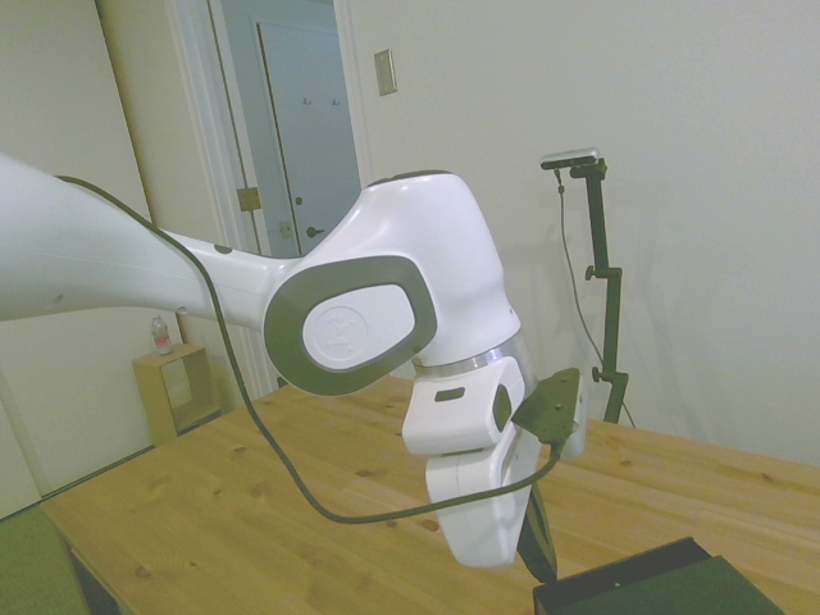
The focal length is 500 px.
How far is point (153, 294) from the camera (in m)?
0.384
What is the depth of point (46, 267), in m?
0.299
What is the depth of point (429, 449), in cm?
31.9
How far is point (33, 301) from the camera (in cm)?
30.4
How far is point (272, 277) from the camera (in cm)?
41.6
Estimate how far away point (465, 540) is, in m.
0.315
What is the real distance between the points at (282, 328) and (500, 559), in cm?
19.4
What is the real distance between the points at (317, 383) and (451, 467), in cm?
10.0
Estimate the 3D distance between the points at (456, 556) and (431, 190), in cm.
23.6
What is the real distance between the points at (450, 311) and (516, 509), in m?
0.142
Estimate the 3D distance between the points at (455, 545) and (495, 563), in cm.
2.6
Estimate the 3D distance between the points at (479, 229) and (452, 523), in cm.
19.1
